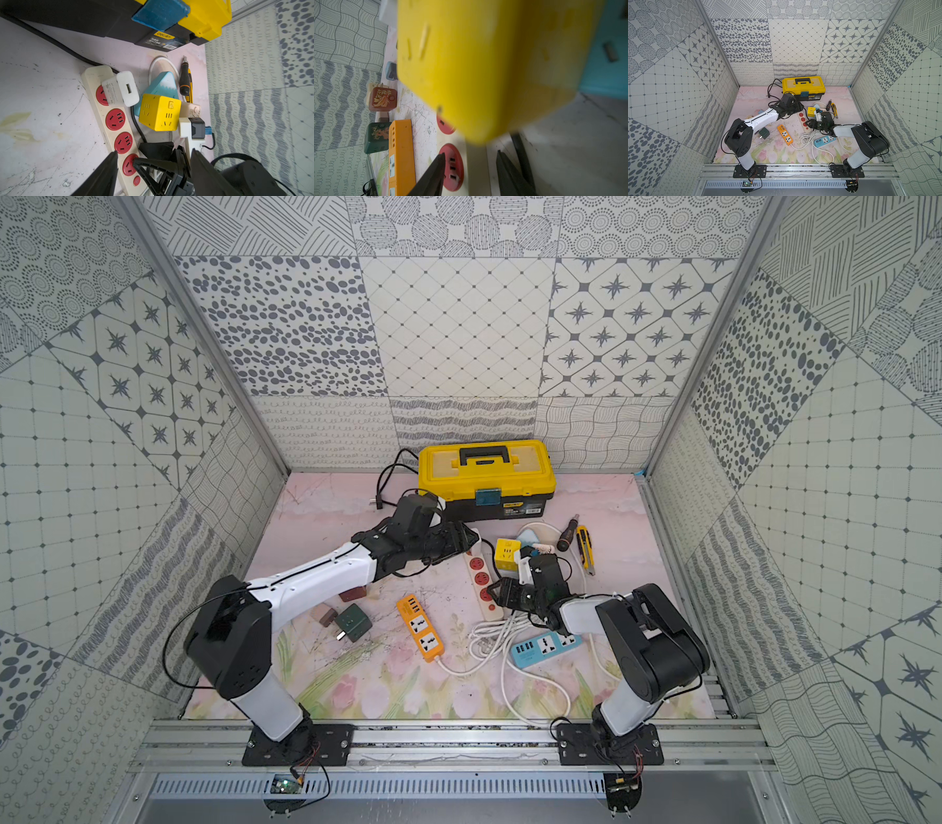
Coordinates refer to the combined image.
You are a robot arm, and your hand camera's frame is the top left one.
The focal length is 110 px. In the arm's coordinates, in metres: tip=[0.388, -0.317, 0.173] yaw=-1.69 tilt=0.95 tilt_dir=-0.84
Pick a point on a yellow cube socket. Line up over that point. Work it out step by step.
Yellow cube socket: at (159, 112)
Spot straight below the gripper: (100, 136)
Gap right in the picture ≈ 0.068 m
Gap up in the picture ≈ 0.040 m
Picture right, in the arm's axes = (cos(yaw), sin(yaw)) = (cos(-1.69), sin(-1.69)) = (-0.119, -0.993)
Picture up, in the arm's axes = (-sin(yaw), cos(yaw)) = (0.993, -0.119)
Move = gap right × picture right + gap up × picture up = 0.068 × (-0.119, -0.993) + 0.040 × (0.993, -0.119) = (0.032, -0.072) m
Goal = tip + move = (0.388, -0.317) + (0.032, -0.072) = (0.420, -0.389) m
Distance to move = √(0.032² + (-0.072)²) = 0.079 m
Lined up already (within 0.02 m)? 0.079 ≥ 0.02, so no
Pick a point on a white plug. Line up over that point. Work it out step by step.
White plug: at (122, 88)
Spot straight below the gripper: (100, 136)
Gap right in the picture ≈ -0.004 m
Gap up in the picture ≈ 0.069 m
Picture right, in the arm's axes = (cos(yaw), sin(yaw)) = (cos(-1.69), sin(-1.69)) = (-0.119, -0.993)
Picture up, in the arm's axes = (-sin(yaw), cos(yaw)) = (0.993, -0.119)
Move = gap right × picture right + gap up × picture up = -0.004 × (-0.119, -0.993) + 0.069 × (0.993, -0.119) = (0.069, -0.004) m
Goal = tip + move = (0.388, -0.317) + (0.069, -0.004) = (0.457, -0.321) m
Distance to move = √(0.069² + (-0.004)²) = 0.069 m
Lined up already (within 0.02 m)? 0.069 ≥ 0.02, so no
